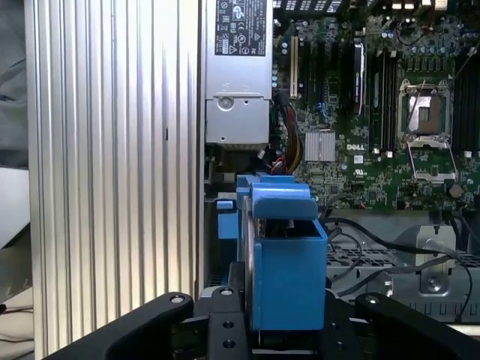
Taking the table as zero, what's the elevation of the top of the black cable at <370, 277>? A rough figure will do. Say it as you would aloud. One hundred fifty millimetres.
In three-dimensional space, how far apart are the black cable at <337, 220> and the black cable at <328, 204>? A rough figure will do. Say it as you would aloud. Thirty-one millimetres.
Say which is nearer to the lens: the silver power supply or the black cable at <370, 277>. The silver power supply.
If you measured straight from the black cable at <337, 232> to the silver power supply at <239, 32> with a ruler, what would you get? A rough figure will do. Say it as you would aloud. Three hundred thirteen millimetres.
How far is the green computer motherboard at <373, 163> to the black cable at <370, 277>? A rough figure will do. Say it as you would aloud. One hundred seventy-two millimetres.
